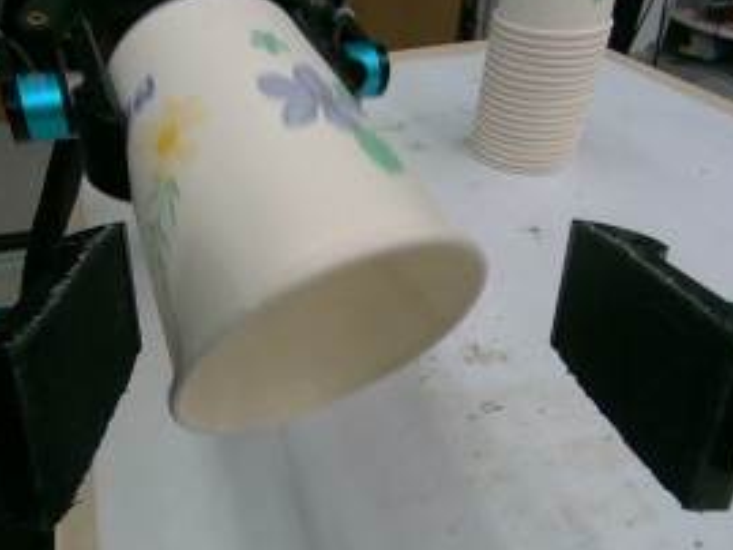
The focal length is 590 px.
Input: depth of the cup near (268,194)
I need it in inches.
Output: 3.8in
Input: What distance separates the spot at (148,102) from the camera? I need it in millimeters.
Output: 115mm
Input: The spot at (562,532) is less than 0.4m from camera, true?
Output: yes
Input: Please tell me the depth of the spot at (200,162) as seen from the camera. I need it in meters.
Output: 0.103m
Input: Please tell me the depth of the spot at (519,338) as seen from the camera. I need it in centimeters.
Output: 29.0cm
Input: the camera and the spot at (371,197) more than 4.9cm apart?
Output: yes
